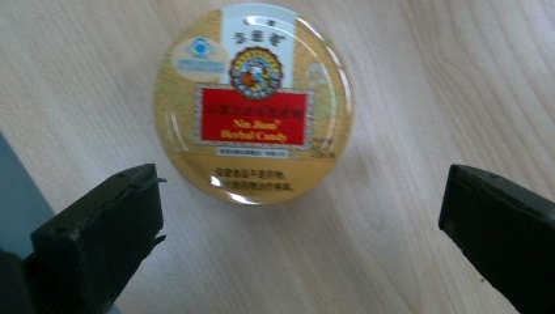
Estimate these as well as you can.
* **larger camera distance pixel x=522, y=119 or the tin at pixel x=254, y=106:** pixel x=522, y=119
* **depth to pixel x=543, y=149 (mm):** 130
* **pixel x=355, y=29–the tin at pixel x=254, y=106 distance (mm):** 58
* **pixel x=355, y=29 depth (mm):** 118
* **pixel x=346, y=164 depth estimate (mm):** 125
* **distance from camera to pixel x=432, y=104 (mm):** 124
* **pixel x=145, y=283 distance to camera (mm):** 126
* **pixel x=361, y=164 distance from viewpoint (mm):** 125
